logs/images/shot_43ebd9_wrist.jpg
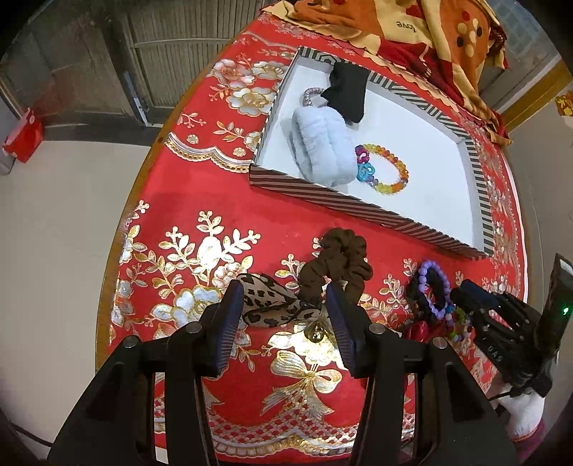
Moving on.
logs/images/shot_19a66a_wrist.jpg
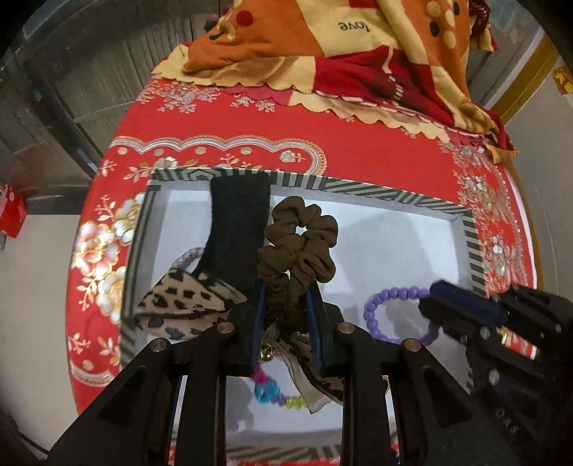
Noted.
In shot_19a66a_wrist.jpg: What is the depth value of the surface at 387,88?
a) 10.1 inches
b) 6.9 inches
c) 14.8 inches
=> a
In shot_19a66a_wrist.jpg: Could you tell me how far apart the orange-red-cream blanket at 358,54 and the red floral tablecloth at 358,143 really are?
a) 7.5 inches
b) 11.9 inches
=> a
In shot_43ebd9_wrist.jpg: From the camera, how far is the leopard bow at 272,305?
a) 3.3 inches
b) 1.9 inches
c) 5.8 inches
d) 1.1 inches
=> c
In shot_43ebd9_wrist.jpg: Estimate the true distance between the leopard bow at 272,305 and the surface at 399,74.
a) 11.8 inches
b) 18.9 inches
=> b
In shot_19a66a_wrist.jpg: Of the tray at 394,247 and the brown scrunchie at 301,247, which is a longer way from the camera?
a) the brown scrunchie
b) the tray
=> b
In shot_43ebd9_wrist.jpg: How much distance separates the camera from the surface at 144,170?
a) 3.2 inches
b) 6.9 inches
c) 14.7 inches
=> b
